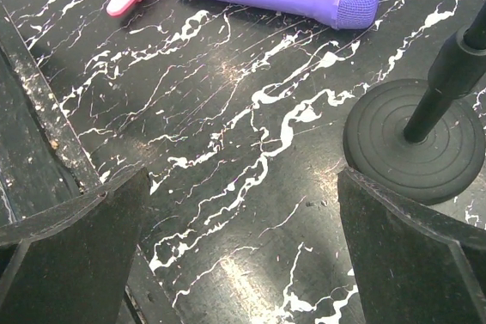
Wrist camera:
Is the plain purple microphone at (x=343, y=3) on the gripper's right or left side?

right

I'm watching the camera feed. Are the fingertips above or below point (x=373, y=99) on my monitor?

below

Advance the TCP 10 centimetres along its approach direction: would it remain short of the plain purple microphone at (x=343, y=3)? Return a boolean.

true

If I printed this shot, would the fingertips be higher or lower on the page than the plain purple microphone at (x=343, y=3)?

lower

